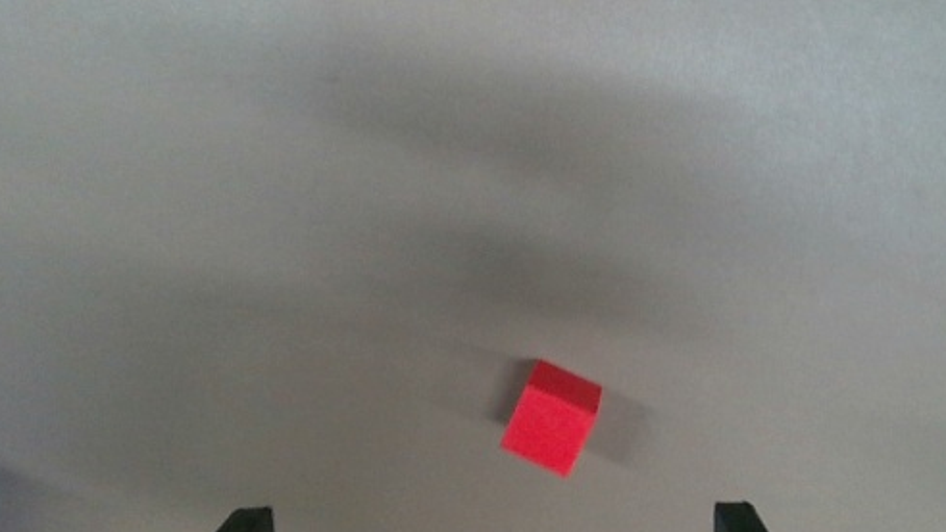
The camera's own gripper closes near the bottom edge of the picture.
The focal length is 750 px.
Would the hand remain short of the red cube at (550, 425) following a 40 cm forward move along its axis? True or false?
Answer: False
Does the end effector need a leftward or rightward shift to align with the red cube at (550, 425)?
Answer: Right
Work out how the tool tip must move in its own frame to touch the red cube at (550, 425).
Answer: Right: 1.5 cm, down: 4.3 cm and forward: 17.5 cm
